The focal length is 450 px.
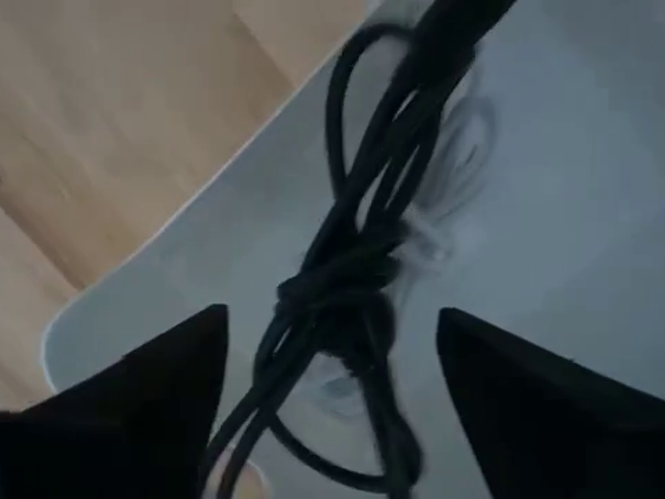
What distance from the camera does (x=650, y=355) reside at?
8.06 inches

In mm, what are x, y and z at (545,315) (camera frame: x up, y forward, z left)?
(-29, 201, -92)

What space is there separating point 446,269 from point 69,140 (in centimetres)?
17.2

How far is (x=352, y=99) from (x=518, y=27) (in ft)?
0.216

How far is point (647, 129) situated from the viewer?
0.589ft

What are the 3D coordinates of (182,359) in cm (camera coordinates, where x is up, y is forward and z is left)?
(-1.8, 7.3, 2.5)

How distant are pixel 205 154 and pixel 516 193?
0.129m

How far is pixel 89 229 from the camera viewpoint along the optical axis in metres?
0.197

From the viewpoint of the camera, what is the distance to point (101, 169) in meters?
0.190

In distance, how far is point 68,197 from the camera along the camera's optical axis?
0.194 metres

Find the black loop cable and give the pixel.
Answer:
[341, 279]

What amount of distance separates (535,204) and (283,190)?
0.338 ft

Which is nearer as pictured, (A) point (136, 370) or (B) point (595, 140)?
(A) point (136, 370)

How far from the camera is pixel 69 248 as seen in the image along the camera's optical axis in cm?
20.0

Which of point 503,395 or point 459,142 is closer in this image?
point 503,395

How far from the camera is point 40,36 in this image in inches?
6.90

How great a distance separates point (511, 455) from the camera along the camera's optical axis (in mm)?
80

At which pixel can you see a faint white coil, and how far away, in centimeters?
(457, 180), 18.6 centimeters

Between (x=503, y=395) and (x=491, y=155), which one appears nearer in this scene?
(x=503, y=395)
